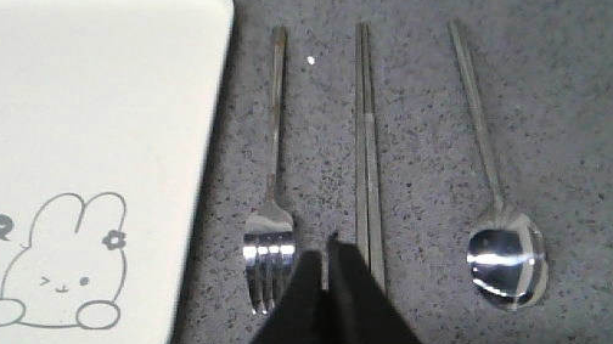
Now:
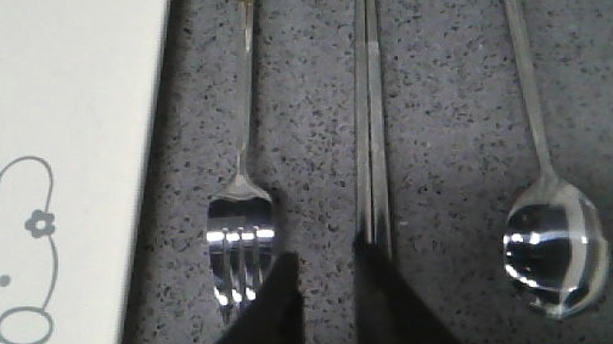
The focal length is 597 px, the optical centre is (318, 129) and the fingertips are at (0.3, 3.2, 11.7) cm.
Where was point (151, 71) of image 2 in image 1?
[204, 133]
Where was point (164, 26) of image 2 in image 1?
[216, 101]
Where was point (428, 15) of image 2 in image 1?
[410, 96]
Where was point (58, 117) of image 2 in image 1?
[132, 165]
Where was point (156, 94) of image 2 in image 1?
[207, 149]
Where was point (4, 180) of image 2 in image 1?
[88, 209]
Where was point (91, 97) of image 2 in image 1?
[158, 151]
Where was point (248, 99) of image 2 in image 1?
[275, 153]
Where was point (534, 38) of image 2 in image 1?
[488, 112]
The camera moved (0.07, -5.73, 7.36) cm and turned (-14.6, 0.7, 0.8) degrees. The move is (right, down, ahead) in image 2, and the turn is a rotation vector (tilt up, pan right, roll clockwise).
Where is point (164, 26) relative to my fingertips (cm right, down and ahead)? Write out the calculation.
Same point in image 1: (216, 101)
Lens distortion: small
Without the rotation = (216, 101) rotated by (14.6, -0.7, -0.8) degrees = (202, -55)
Disparity in y = -55 - 26 = -81 px
Pixels from centre = -55 - 129 = -184 px
Depth = (focal length * move down - pixels from centre * move ahead) / disparity = (597 * (-5.73) - (-184) * 7.36) / (-81) = (-3420.81 - (-1354.24)) / (-81) = -2066.57 / (-81) = 25.5 cm
Right of the camera = (x - centre x) * depth / focal length = (164 - 318) * 25.5 / 597 = -6.6 cm
Down from the camera = (y - centre y) * depth / focal length = (26 - 129) * 25.5 / 597 = -4.4 cm
From the fingertips = (right, down, depth) - fingertips = (-6.6, -4.4, 25.5) - (0.3, 3.2, 11.7) = (-6.9, -7.6, 13.8) cm
Between the fingers? no
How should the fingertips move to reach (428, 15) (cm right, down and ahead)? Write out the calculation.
Same point in image 1: (410, 96)
Lens distortion: small
Without the rotation = (410, 96) rotated by (14.6, -0.7, -0.8) degrees = (405, -63)
Disparity in y = -63 - 15 = -78 px
Pixels from centre = -63 - 129 = -192 px
Depth = (focal length * move down - pixels from centre * move ahead) / disparity = (597 * (-5.73) - (-192) * 7.36) / (-78) = (-3420.81 - (-1413.12)) / (-78) = -2007.69 / (-78) = 25.7 cm
Right of the camera = (x - centre x) * depth / focal length = (428 - 318) * 25.7 / 597 = 4.7 cm
Down from the camera = (y - centre y) * depth / focal length = (15 - 129) * 25.7 / 597 = -4.9 cm
From the fingertips = (right, down, depth) - fingertips = (4.7, -4.9, 25.7) - (0.3, 3.2, 11.7) = (4.4, -8.1, 14.0) cm
Between the fingers? no
